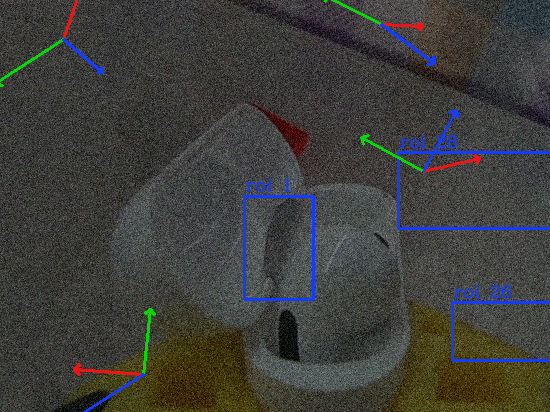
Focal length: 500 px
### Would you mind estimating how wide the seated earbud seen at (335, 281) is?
About 1.5cm, judging by the image.

